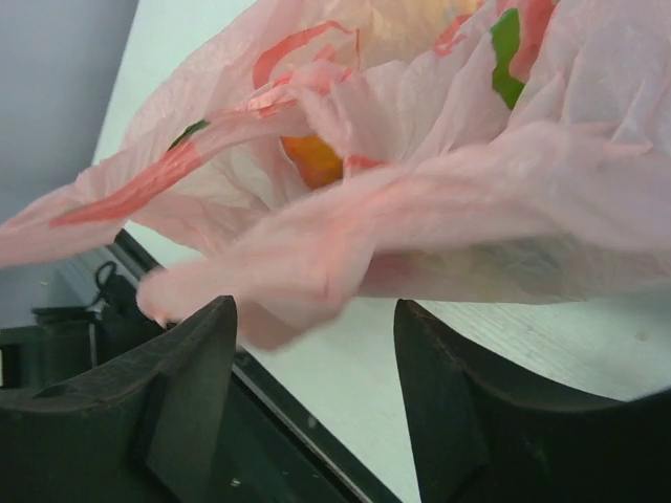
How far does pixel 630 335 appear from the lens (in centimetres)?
26.0

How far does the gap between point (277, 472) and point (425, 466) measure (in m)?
0.34

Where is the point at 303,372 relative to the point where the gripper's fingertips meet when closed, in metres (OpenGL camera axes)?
(-0.021, -0.087, -0.246)

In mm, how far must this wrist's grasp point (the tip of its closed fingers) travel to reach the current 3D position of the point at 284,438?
298

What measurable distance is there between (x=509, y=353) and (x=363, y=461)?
5.84 inches

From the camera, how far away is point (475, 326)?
1.019 feet

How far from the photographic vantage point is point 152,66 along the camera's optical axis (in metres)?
0.54

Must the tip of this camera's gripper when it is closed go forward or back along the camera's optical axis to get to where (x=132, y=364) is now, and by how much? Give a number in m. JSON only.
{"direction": "back", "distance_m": 0.062}

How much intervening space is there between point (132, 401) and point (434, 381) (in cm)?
6.0

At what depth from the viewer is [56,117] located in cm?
59.5

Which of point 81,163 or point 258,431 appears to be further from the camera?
point 81,163

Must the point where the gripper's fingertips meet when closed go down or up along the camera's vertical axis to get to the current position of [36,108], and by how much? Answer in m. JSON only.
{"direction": "up", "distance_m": 0.204}

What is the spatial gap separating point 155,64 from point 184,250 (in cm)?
23.0

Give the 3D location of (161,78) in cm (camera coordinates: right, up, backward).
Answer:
(-20.3, 20.3, -52.4)

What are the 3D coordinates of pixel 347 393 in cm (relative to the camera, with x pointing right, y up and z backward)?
(1.0, -11.5, -36.9)

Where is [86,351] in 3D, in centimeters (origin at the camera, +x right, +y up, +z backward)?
(-23.8, -9.6, -42.6)

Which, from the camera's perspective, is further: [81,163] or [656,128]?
[81,163]

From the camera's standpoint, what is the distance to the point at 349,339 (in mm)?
369

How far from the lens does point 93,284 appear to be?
23.72 inches

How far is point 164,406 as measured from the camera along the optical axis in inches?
3.14

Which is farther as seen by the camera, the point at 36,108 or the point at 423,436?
the point at 36,108

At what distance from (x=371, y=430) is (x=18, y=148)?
0.57m

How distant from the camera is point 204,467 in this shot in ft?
0.36

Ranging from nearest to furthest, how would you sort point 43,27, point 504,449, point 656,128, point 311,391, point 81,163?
point 504,449 → point 656,128 → point 311,391 → point 43,27 → point 81,163

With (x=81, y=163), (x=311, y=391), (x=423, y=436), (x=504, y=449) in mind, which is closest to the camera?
(x=504, y=449)

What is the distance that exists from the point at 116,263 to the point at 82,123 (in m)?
0.22

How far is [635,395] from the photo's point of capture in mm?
259
